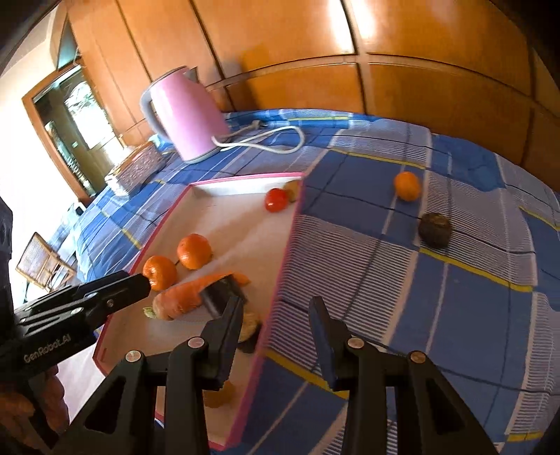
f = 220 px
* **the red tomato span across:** 28 mm
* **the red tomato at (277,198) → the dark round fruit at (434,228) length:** 184 mm
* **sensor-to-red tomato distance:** 256 mm
